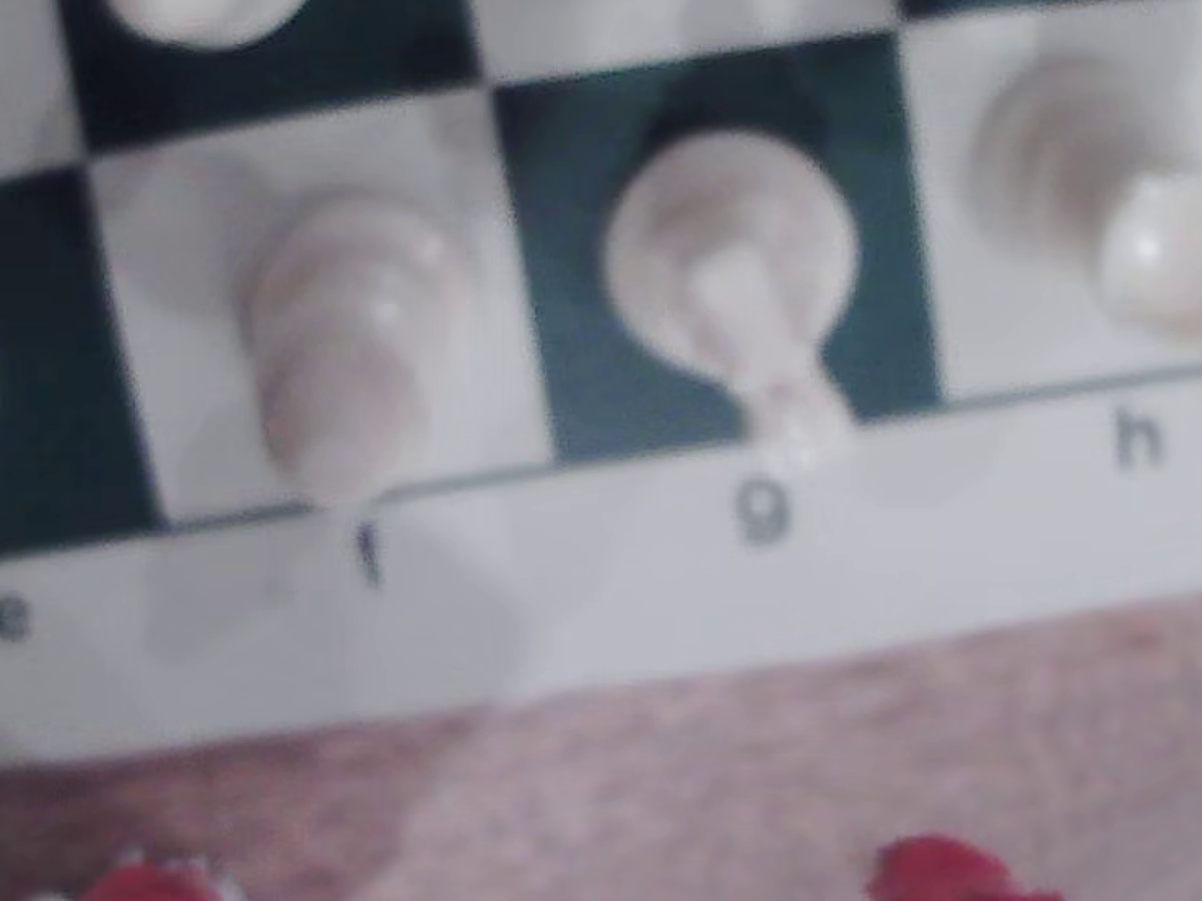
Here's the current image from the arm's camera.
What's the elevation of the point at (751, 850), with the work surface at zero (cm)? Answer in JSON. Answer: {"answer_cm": 0.0}
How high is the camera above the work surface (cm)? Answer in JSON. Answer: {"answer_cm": 17.8}
